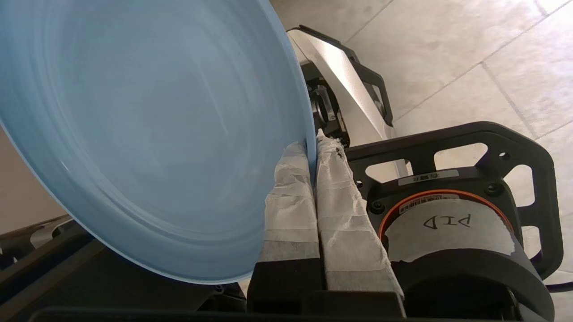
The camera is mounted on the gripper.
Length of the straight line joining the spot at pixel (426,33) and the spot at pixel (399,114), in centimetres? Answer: 28.0cm
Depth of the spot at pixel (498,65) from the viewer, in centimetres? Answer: 91.1cm
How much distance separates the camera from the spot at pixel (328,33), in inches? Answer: 39.6in
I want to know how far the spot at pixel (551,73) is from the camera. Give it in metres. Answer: 0.884m
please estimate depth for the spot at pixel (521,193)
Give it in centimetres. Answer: 108.7cm
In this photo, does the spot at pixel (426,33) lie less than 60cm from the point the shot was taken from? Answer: no
